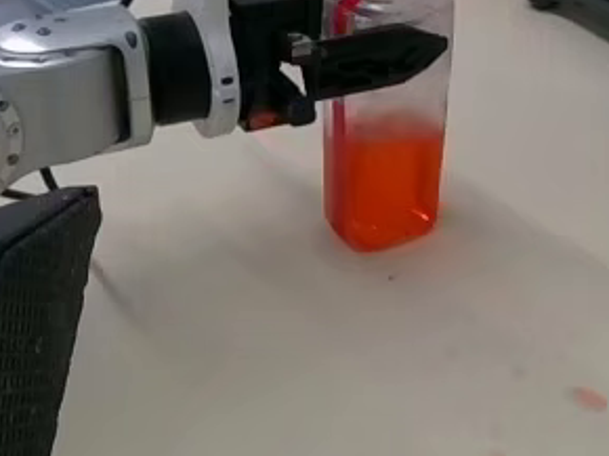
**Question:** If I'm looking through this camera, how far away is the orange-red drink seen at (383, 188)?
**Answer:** 41.2 cm

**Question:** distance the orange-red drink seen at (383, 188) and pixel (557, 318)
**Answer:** 10.1 cm

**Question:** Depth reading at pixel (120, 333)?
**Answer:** 39.0 cm

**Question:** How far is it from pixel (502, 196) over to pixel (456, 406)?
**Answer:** 15.7 cm

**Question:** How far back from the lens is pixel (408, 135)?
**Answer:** 39.9 cm

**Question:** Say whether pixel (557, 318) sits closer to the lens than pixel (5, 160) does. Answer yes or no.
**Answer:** no

